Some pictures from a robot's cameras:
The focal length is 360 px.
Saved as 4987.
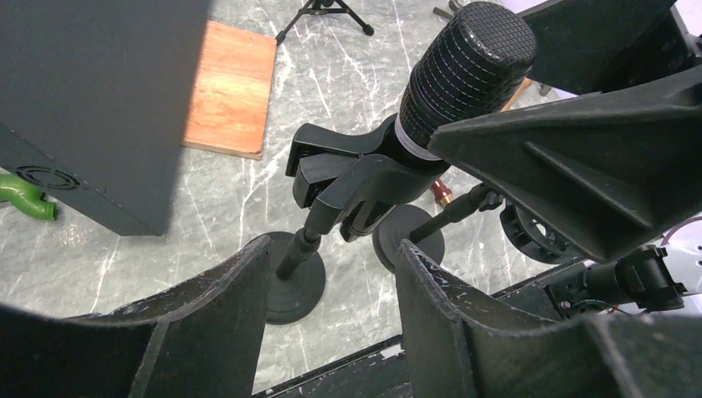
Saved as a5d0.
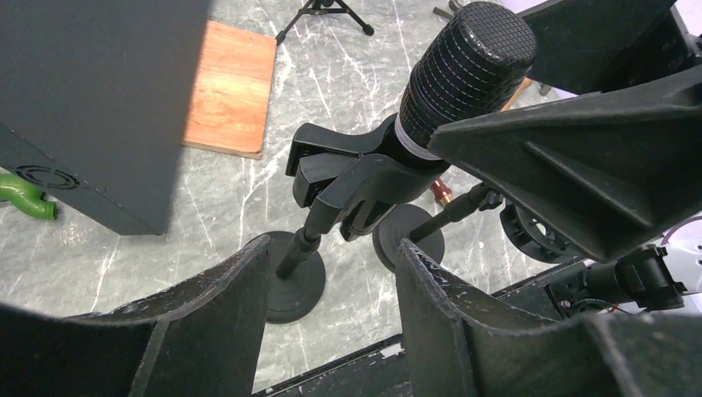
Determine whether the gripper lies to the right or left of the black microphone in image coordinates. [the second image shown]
left
